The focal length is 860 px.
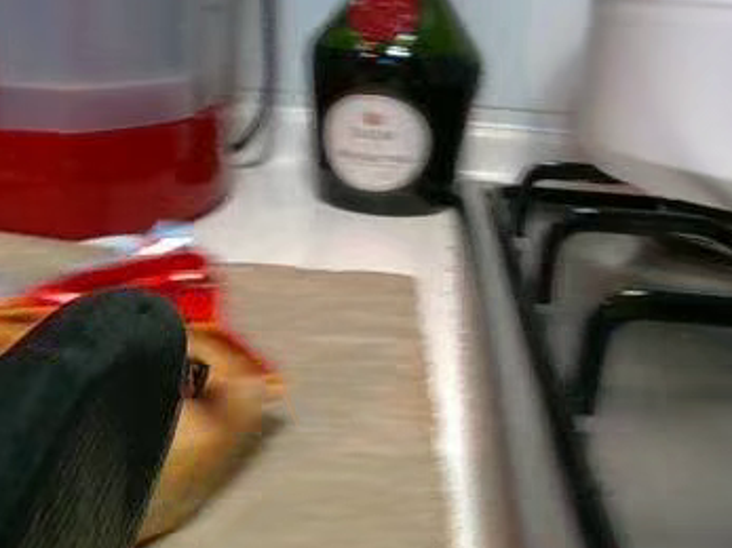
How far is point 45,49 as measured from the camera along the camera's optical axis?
359mm

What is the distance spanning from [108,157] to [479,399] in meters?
0.214

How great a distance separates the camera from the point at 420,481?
21.7 cm

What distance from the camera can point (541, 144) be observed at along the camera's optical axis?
1.833 feet

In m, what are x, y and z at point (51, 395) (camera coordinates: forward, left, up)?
(0.071, 0.026, -0.010)

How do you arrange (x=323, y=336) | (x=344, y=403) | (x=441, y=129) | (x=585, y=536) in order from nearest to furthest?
(x=585, y=536) < (x=344, y=403) < (x=323, y=336) < (x=441, y=129)

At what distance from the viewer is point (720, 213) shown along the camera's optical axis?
14.25 inches

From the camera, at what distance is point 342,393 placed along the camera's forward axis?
0.263 meters

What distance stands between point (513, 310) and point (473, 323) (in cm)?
1.7

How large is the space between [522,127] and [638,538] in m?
0.412

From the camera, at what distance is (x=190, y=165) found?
0.432 meters

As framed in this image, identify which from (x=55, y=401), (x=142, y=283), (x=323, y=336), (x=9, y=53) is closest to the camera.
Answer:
(x=55, y=401)

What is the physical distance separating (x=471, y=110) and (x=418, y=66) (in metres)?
0.045

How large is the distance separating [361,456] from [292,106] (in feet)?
1.219

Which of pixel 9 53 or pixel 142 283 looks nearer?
pixel 142 283

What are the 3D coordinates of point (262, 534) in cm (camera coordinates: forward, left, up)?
(19.0, 2.3, -5.7)

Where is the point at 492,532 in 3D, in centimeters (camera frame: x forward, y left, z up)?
(19.6, -2.9, -5.9)

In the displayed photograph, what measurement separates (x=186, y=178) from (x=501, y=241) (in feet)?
0.520

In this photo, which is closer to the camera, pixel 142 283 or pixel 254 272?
pixel 142 283

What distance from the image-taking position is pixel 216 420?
0.654ft

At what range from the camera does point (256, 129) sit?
0.539m

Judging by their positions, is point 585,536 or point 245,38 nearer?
point 585,536

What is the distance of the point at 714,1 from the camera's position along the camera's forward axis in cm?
32.2
